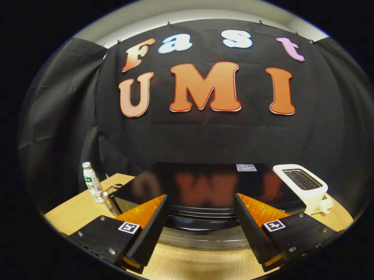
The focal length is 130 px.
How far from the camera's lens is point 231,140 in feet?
1.813

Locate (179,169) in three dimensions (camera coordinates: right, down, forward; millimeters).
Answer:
(-17, 75, 284)

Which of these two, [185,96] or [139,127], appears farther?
[139,127]

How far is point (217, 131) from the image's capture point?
0.564m

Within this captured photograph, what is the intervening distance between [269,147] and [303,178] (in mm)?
312

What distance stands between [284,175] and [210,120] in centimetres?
40.3

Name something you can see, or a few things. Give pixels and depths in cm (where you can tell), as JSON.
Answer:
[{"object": "black toaster oven", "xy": [204, 186], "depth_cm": 19.9}, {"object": "shiny metal handle bar", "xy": [204, 237]}, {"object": "small clear container", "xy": [108, 202]}, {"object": "white slot toaster", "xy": [303, 186], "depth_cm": 18.1}, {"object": "wooden table", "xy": [75, 214]}, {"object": "green label", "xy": [92, 182]}]

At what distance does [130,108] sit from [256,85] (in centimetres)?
68.0

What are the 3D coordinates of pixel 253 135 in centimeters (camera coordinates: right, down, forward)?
(30.0, -2.6, 52.1)

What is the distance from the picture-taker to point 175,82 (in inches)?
22.65

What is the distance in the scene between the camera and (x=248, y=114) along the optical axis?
512 mm

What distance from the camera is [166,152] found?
64.9cm

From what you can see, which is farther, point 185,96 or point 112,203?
point 185,96

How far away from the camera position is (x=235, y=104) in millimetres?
521

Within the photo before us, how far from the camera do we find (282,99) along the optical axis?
44.8cm

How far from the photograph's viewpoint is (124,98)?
0.671m

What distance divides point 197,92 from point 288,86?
1.534 ft

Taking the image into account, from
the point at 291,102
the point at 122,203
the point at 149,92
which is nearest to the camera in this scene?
the point at 122,203
